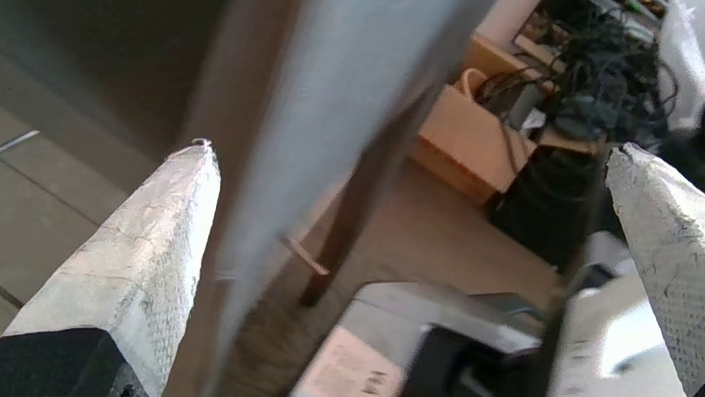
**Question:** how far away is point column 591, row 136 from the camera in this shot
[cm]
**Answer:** 101.4

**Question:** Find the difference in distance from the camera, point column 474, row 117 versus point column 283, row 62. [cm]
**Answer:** 90.2

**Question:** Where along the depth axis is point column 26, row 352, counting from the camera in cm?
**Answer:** 7.3

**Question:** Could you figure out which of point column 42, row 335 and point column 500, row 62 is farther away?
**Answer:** point column 500, row 62

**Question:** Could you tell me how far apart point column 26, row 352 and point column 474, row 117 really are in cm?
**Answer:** 106.5

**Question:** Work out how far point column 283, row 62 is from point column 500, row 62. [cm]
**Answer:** 113.3

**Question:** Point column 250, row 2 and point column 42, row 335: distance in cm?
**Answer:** 12.9

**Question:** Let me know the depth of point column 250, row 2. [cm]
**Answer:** 17.2

